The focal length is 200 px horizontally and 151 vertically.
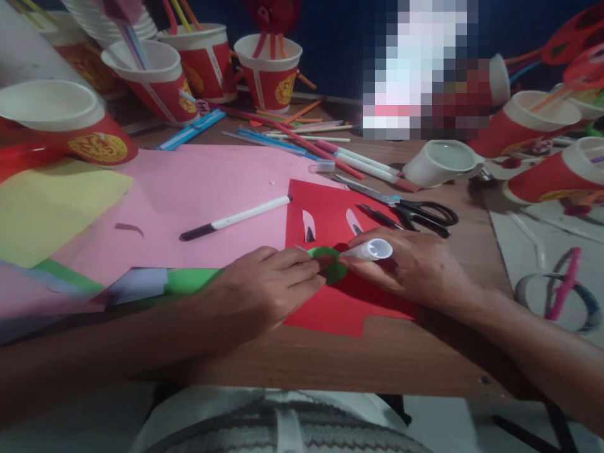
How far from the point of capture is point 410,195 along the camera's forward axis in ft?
0.865

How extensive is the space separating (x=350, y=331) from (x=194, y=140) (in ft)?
1.168

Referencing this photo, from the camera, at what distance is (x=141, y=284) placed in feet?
0.607

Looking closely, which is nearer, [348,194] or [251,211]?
[251,211]

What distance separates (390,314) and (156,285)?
0.229 metres

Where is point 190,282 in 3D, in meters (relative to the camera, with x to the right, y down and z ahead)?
(-0.111, 0.073, 0.196)

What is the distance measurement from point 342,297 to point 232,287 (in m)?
0.116

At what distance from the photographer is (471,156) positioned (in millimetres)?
233

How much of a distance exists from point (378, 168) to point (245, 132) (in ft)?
0.647

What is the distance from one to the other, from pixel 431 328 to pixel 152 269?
29.5 centimetres

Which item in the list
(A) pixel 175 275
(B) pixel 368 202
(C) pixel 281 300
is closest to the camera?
(C) pixel 281 300

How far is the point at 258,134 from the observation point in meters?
0.278

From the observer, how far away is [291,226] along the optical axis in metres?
0.228

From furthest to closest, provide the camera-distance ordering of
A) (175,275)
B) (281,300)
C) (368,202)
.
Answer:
(368,202), (175,275), (281,300)

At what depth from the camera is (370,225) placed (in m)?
0.238

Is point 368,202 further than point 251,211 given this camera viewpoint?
Yes

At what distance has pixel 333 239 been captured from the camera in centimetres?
22.7

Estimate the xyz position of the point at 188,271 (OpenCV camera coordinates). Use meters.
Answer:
(-0.114, 0.060, 0.199)

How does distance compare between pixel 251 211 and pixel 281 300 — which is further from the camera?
pixel 251 211

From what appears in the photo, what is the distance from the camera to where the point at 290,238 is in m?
0.223

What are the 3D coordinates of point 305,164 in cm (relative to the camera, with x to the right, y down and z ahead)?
(0.6, -11.2, 26.8)

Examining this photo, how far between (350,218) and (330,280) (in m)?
0.098

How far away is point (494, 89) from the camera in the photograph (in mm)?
237
